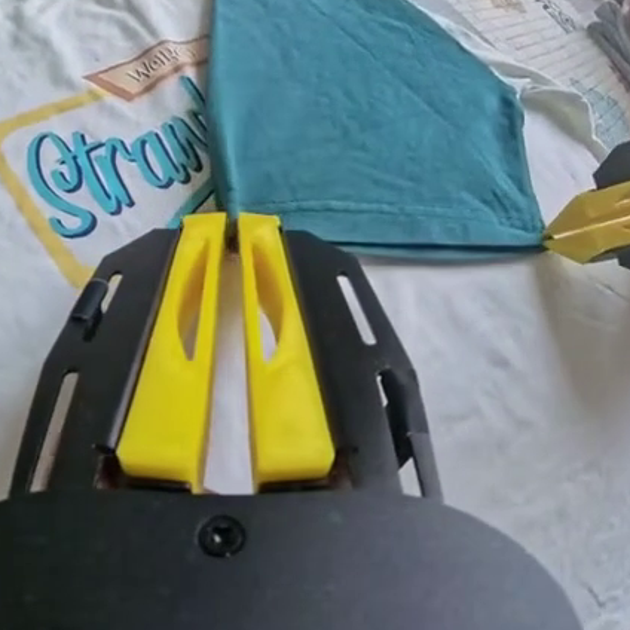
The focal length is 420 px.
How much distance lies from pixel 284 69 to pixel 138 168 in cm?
12.6

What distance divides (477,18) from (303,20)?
0.232 meters

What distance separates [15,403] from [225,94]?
0.216 meters

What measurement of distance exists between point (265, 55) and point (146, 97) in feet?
0.300

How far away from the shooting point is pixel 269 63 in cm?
24.9

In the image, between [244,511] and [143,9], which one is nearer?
[244,511]

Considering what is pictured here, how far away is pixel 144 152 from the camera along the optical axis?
0.213 m

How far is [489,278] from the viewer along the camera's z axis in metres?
0.257

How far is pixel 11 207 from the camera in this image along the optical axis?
183 millimetres

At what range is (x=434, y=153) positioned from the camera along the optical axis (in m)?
0.267

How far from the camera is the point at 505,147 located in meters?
0.290

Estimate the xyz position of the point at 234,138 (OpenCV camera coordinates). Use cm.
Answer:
(-4.6, -10.3, 22.6)

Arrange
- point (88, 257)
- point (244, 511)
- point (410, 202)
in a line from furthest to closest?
1. point (410, 202)
2. point (88, 257)
3. point (244, 511)

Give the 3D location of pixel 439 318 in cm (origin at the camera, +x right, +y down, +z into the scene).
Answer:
(7.1, 0.4, 23.9)

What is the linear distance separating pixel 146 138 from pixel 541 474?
0.313 metres

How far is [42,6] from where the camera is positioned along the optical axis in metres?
0.213

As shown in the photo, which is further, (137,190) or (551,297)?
(551,297)

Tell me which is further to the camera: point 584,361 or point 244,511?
point 584,361

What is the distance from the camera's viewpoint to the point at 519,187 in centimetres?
28.3

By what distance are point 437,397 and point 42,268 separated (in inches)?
8.64

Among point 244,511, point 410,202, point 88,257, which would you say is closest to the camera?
point 244,511

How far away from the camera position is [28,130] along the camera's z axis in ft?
0.639

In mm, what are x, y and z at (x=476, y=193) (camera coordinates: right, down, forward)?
(112, -77, 269)
